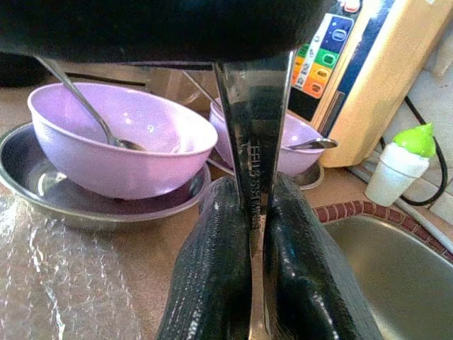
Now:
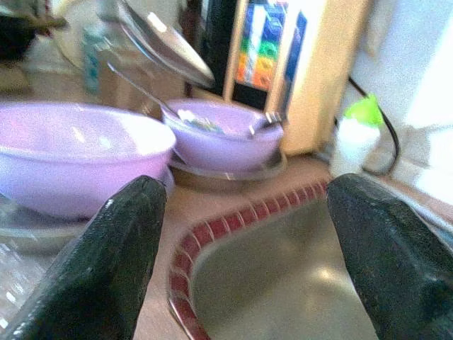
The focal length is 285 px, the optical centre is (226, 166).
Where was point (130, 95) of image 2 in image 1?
[179, 80]
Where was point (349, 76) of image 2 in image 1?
[406, 96]
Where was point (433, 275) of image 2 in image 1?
on the gripper
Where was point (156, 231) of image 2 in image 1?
on the gripper
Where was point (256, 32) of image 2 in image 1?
[318, 38]
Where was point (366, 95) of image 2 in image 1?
[421, 119]
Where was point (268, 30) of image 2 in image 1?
[330, 36]
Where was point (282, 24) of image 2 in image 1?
[346, 31]
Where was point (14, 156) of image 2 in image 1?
[73, 136]
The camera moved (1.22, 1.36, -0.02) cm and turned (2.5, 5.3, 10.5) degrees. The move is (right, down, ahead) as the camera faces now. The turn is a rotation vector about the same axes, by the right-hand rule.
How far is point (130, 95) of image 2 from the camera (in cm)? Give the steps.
Same point in image 1: (179, 80)
Lens distortion: small
With the camera's turn undone = (179, 80) rotated by (-2.5, -5.3, -10.5) degrees = (138, 104)
Parallax in y = 104 - 95 = 9 px, too small to triangulate
Depth by eye ~ 40.1 cm
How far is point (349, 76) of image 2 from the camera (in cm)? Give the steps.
Same point in image 1: (406, 96)
Lens distortion: small
With the camera's turn undone = (406, 96) rotated by (-2.5, -5.3, -10.5) degrees = (356, 85)
Parallax in y = 85 - 76 = 9 px, too small to triangulate
Depth by eye ~ 46.4 cm
